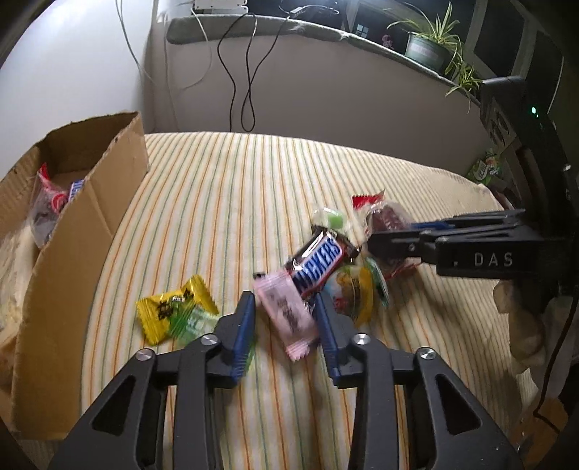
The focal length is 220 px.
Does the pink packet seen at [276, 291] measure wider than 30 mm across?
Nope
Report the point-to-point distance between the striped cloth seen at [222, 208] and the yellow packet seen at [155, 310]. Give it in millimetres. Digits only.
96
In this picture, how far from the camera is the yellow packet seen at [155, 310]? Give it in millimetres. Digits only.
108
